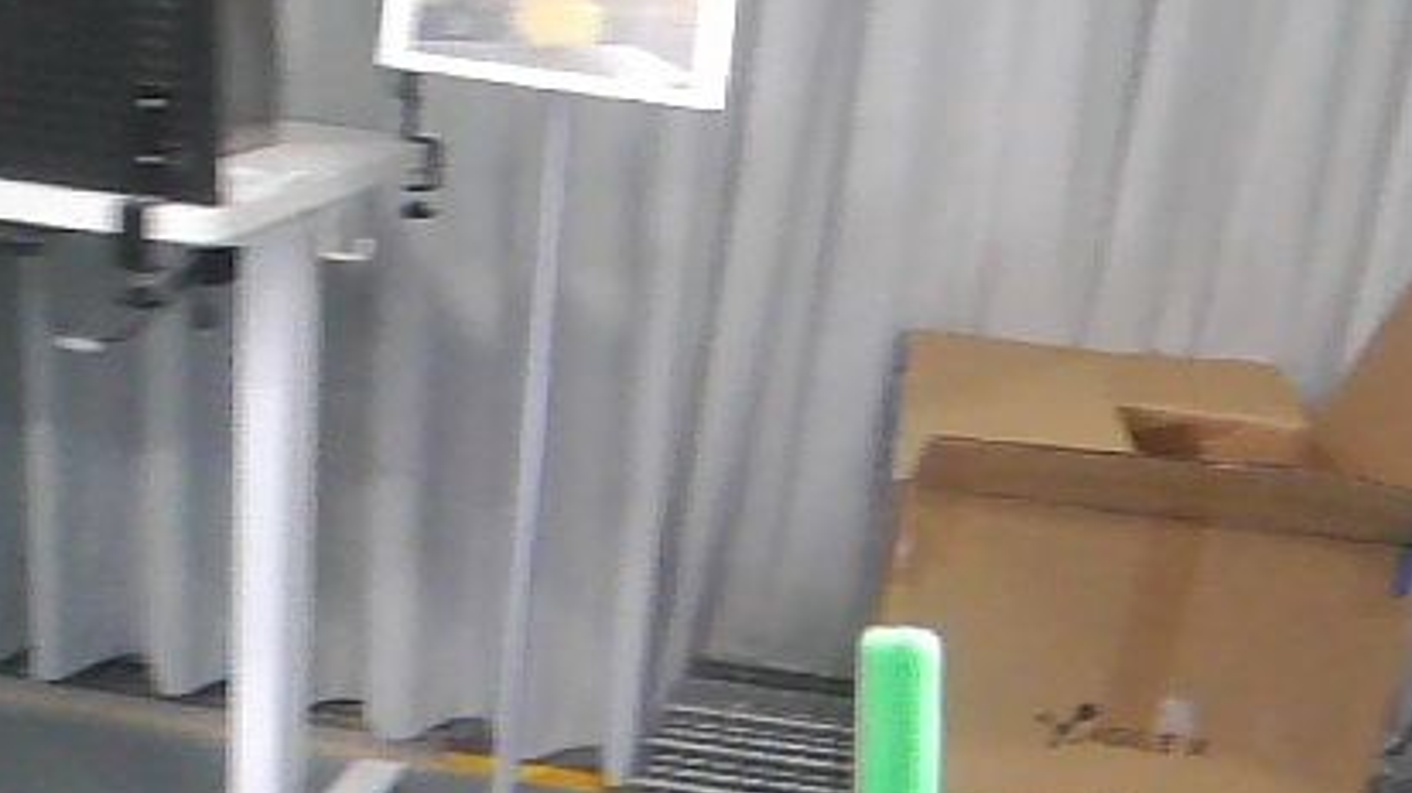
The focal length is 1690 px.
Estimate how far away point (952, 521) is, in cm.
156.0
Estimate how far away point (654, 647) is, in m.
2.268
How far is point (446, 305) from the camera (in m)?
2.129
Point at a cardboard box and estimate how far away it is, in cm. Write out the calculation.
Location: (1153, 555)
Opposite edges: (900, 436), (1408, 638)
Apparent size = √((1408 - 900)² + (638 - 436)²) = 547 px
Physical size ≈ 51.5 cm
Distance = focal length · physical size / apparent size = 1690 · 51.5 / 547 = 159.1 cm
